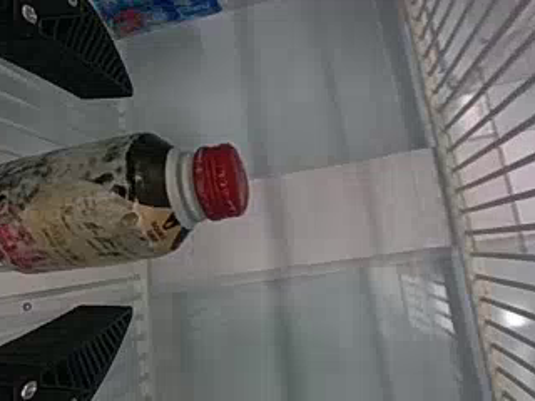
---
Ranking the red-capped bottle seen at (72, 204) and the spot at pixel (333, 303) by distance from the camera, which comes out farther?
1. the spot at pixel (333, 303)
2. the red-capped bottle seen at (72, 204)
1.
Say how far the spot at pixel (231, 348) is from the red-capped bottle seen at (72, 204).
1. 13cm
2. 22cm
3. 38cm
2.
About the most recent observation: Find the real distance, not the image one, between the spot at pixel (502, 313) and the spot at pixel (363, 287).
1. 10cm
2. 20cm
1.
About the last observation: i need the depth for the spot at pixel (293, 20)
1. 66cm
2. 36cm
2.
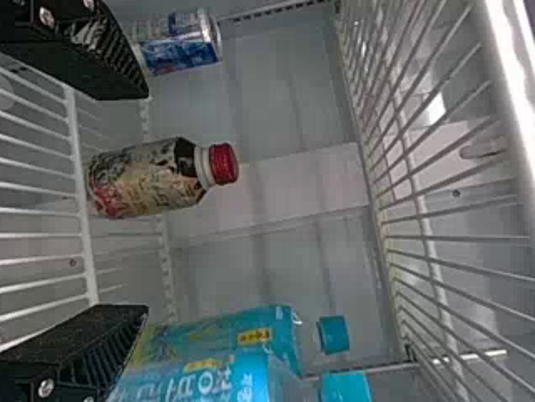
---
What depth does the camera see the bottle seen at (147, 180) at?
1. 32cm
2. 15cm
1.
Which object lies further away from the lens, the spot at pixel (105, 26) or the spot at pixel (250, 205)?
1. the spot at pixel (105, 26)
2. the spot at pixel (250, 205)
2.
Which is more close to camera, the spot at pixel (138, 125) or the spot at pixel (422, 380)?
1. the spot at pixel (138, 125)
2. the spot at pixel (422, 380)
2.
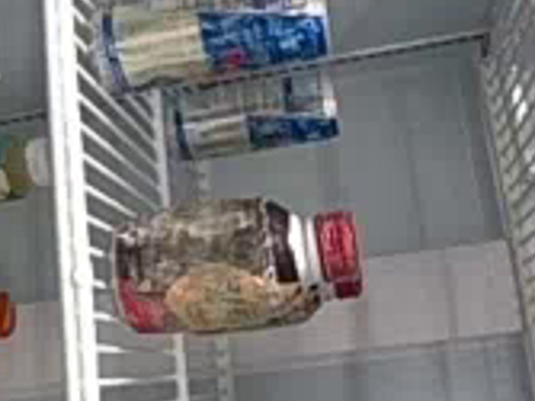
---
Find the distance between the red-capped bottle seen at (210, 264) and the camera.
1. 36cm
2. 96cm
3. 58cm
1.
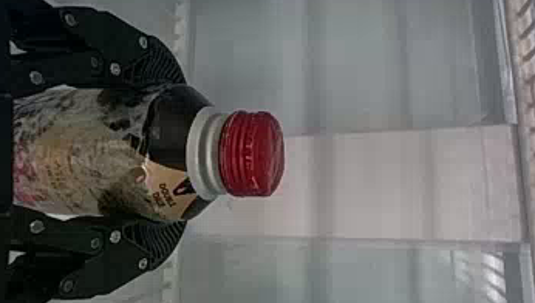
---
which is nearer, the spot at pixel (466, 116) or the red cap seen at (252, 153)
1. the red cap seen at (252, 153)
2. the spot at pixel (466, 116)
1.
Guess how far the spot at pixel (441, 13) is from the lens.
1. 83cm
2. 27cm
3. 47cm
2.
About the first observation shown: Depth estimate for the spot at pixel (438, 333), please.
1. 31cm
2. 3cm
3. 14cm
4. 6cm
1.
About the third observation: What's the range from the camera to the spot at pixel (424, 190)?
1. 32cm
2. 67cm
2.
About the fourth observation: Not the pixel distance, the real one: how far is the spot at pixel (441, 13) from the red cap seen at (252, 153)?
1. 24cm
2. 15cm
1.
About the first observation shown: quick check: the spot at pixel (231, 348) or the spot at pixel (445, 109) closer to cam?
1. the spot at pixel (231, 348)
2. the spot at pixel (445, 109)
2.
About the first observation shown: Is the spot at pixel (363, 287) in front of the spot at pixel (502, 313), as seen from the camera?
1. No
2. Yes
1.
